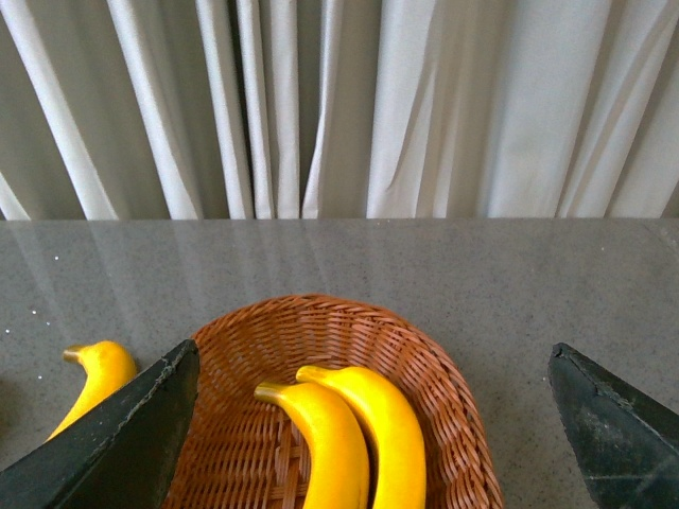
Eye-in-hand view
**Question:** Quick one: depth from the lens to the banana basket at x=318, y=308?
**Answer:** 38.2 cm

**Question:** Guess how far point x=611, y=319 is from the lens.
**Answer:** 45.4 cm

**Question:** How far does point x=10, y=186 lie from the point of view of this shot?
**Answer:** 63.3 cm

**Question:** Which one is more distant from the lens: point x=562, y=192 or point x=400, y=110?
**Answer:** point x=562, y=192

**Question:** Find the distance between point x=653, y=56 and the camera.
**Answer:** 49.1 cm

